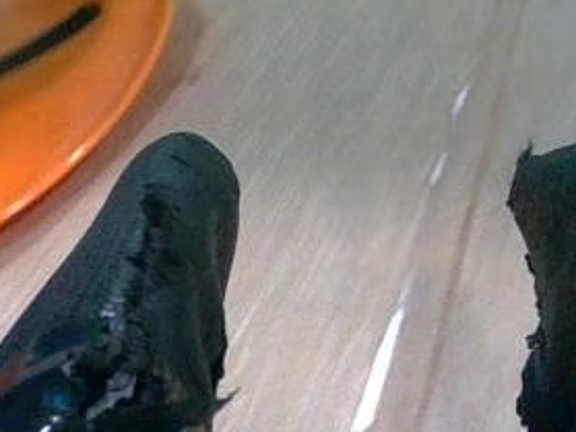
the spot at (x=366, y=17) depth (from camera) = 0.333 m
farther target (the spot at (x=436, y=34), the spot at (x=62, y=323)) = The spot at (x=436, y=34)
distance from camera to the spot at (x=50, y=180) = 0.268 m
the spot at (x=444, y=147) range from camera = 0.265 m
